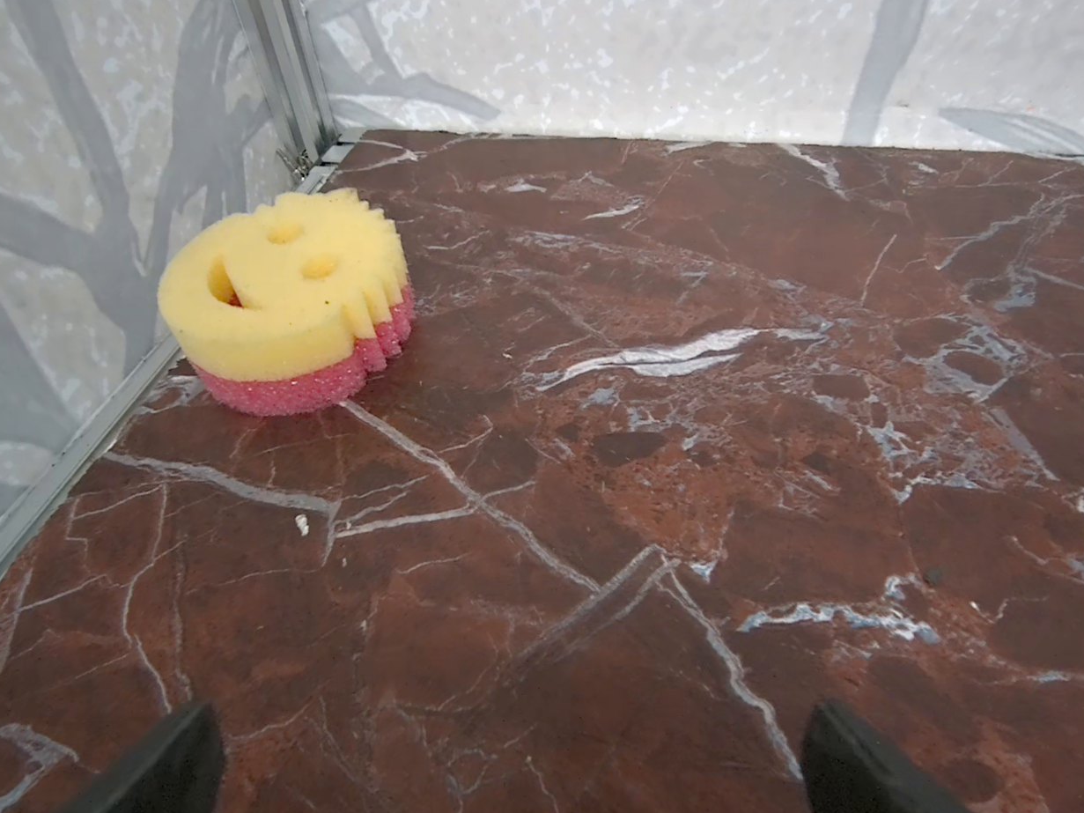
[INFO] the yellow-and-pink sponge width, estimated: 95 mm.
